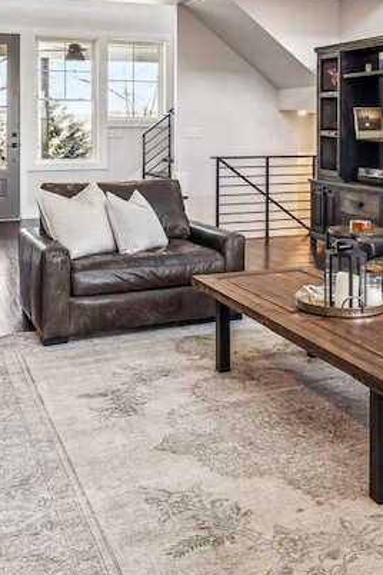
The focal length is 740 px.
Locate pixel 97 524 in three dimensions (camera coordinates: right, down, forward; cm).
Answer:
(-27, 68, 240)

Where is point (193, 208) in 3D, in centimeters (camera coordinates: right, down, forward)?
(3, -96, 881)

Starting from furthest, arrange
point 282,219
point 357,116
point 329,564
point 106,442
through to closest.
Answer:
point 282,219
point 357,116
point 106,442
point 329,564

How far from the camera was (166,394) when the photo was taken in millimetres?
3400

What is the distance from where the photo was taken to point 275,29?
7.22 m

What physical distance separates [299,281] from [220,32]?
5550 millimetres

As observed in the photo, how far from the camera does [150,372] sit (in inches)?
145

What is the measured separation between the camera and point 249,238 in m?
8.51

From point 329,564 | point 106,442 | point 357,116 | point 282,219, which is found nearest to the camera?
point 329,564

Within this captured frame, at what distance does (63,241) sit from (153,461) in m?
1.84

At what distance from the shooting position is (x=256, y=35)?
7599mm

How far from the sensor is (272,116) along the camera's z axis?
29.3ft

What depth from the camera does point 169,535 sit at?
233 cm

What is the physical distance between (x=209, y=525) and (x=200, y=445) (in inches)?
20.7

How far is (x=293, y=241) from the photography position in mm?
8090

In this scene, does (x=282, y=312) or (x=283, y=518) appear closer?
(x=283, y=518)

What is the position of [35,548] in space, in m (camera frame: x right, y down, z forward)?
(-0.43, 0.71, 2.30)

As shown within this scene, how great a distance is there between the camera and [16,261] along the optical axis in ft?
22.6

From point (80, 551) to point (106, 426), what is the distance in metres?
0.82

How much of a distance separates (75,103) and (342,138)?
446cm

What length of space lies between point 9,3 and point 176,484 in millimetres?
8149

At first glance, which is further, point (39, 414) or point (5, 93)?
point (5, 93)

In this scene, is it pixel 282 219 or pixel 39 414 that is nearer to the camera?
pixel 39 414
